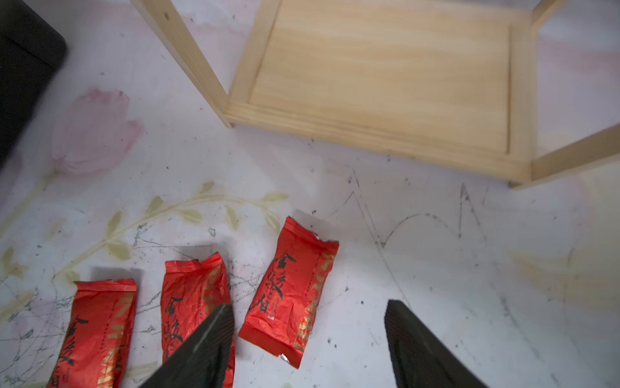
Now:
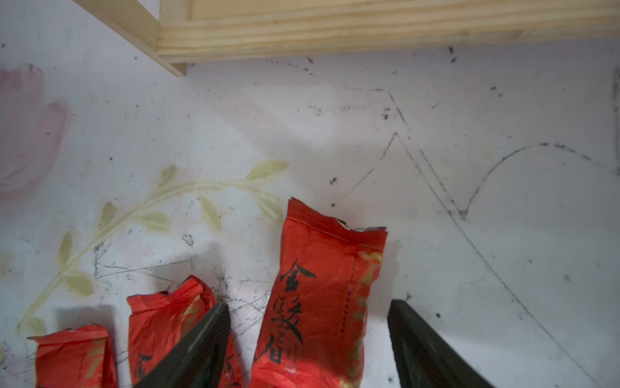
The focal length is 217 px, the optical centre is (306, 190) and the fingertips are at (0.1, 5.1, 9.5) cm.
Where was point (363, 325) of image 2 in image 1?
[318, 292]
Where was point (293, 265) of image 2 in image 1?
[284, 254]
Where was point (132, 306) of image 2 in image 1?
[167, 268]
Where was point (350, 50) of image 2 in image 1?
[335, 143]
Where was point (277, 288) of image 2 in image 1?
[272, 266]
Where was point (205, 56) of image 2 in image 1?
[253, 124]
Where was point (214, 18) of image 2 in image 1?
[263, 106]
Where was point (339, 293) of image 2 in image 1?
[307, 273]
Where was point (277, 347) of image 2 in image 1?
[266, 301]
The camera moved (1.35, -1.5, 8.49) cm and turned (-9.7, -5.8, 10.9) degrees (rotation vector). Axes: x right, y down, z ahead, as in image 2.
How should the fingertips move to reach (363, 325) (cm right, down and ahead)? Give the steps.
Match in image 1: (318, 292)
Lens distortion: small
With the camera's turn undone = (318, 292) rotated by (9.7, 5.8, -10.9) degrees = (354, 246)
Parallax in y = 246 - 325 = -79 px
Pixels from centre = 246 - 190 = 56 px
Depth = (focal length · move down - pixels from centre · move ahead) / parallax = (217 · (-1.5) - 56 · 8.49) / (-79) = (-325.5 - 475.44) / (-79) = -800.94 / (-79) = 10.1 cm
Right of the camera ≈ 2.6 cm
Down from the camera ≈ 5.9 cm
Offset = (right, down, depth) - fingertips = (2.6, 5.9, 10.1) - (0.1, 5.1, 9.5) = (2.5, 0.8, 0.6) cm
Would the fingertips close on that exact spot? maybe
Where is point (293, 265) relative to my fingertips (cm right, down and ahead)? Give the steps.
Match in image 1: (284, 254)
Lens distortion: small
With the camera's turn undone = (284, 254) rotated by (9.7, 5.8, -10.9) degrees = (315, 216)
Parallax in y = 216 - 265 = -49 px
Pixels from centre = 216 - 190 = 26 px
Depth = (focal length · move down - pixels from centre · move ahead) / parallax = (217 · (-1.5) - 26 · 8.49) / (-49) = (-325.5 - 220.74) / (-49) = -546.24 / (-49) = 11.1 cm
Right of the camera ≈ -0.7 cm
Down from the camera ≈ 3.6 cm
Offset = (right, down, depth) - fingertips = (-0.7, 3.6, 11.1) - (0.1, 5.1, 9.5) = (-0.8, -1.5, 1.6) cm
Would the fingertips close on that exact spot? no
